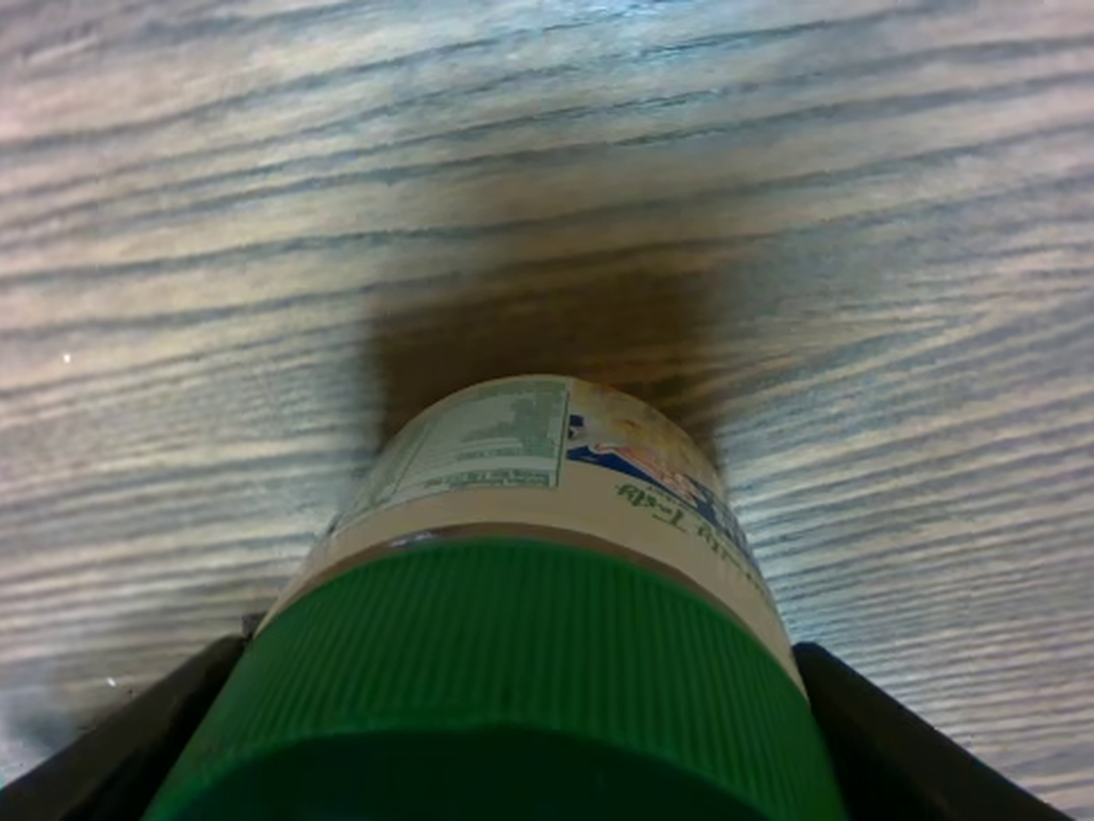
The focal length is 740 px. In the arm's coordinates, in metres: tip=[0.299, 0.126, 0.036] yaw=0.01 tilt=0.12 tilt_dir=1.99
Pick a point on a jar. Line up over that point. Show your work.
Jar: at (534, 459)
Spot straight below the gripper: (539, 520)
Offset right in the image ≈ 0.000 m
Offset up in the image ≈ 0.027 m
Image right, in the arm's axes = (cos(yaw), sin(yaw)) = (cos(0.01), sin(0.01)) = (1.000, 0.010)
Image up, in the arm's axes = (-sin(yaw), cos(yaw)) = (-0.010, 1.000)
Move = offset right · image right + offset up · image up = 0.000 · (1.000, 0.010) + 0.027 · (-0.010, 1.000) = (0.000, 0.027) m
Goal = tip + move = (0.299, 0.126) + (0.000, 0.027) = (0.299, 0.153) m
Length of the move = √(0.000² + 0.027²) = 0.027 m
Lined up before moving (within 0.02 m)? 0.027 ≥ 0.02, so no
